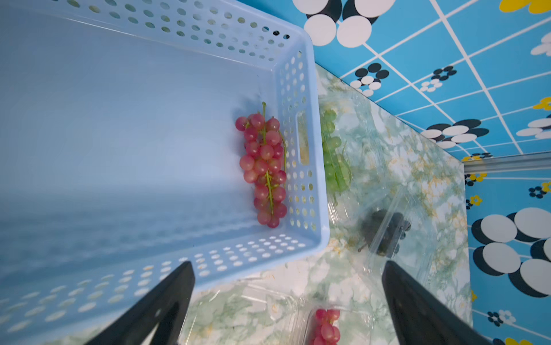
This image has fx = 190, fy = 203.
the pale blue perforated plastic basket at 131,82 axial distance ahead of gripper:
17 centimetres
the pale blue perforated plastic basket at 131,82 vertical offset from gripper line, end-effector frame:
up by 7 centimetres
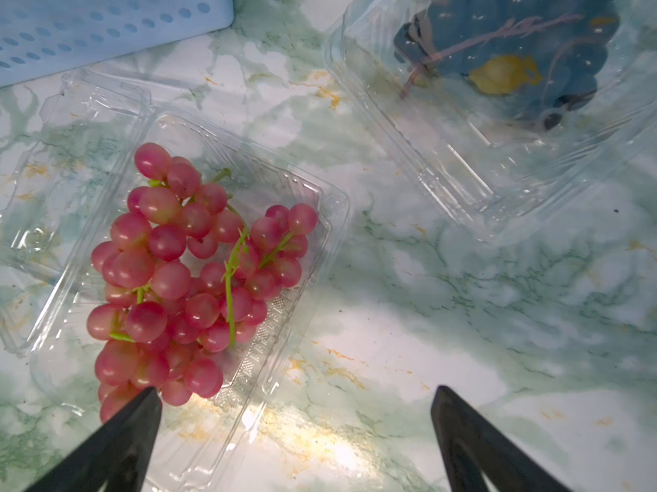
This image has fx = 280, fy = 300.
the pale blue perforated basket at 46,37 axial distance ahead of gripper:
20 centimetres
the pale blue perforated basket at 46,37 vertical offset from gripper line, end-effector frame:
up by 13 centimetres
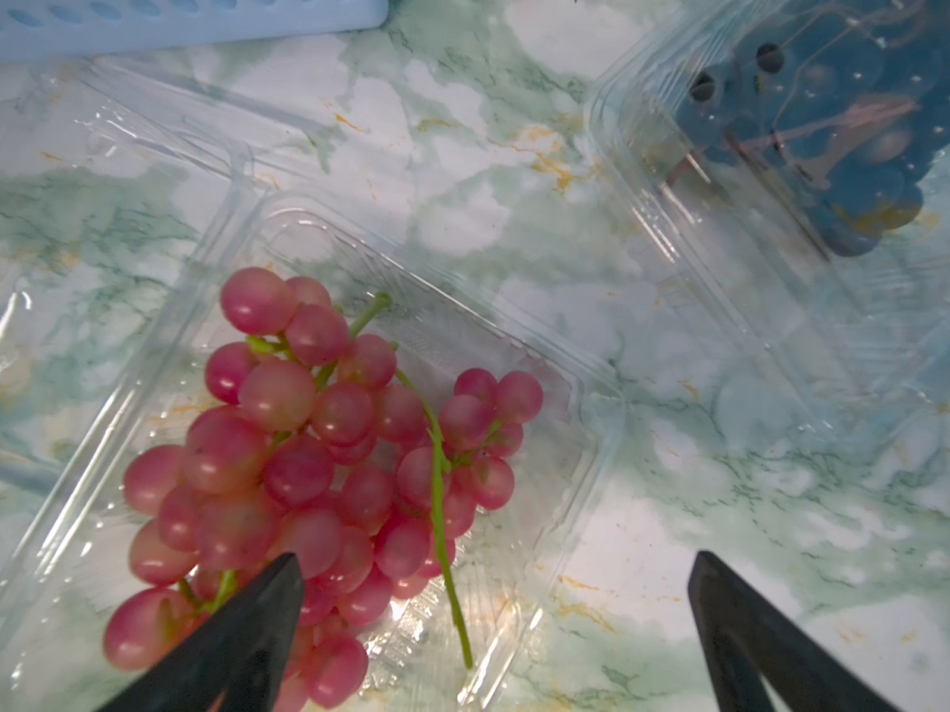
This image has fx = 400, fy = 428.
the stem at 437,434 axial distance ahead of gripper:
5 centimetres
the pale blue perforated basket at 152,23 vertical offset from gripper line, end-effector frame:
up by 13 centimetres
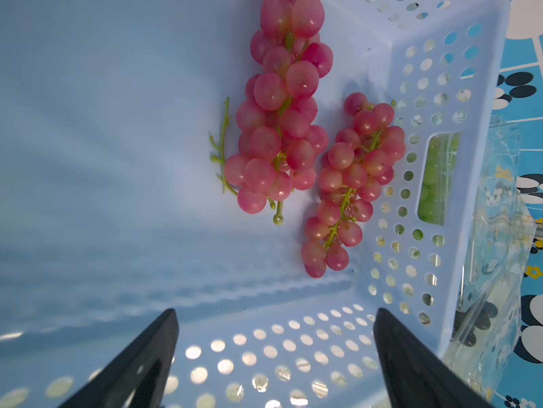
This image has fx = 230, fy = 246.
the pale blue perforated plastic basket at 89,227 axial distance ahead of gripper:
4 centimetres
